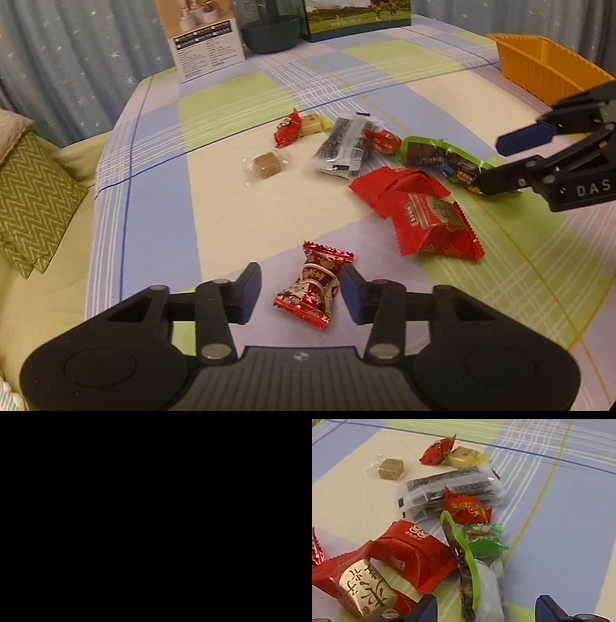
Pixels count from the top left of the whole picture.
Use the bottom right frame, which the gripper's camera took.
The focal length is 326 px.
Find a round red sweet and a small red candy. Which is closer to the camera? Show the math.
Round red sweet: pixel (467, 507), depth ≈ 23.8 cm
Small red candy: pixel (437, 452), depth ≈ 31.0 cm
Depths: 23.8 < 31.0
Closer: round red sweet
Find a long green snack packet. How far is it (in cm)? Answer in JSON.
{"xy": [482, 584], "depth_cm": 15.2}
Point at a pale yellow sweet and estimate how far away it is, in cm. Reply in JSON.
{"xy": [463, 457], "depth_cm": 31.1}
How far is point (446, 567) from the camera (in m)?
0.215
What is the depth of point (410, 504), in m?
0.247
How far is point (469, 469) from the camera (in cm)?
27.7
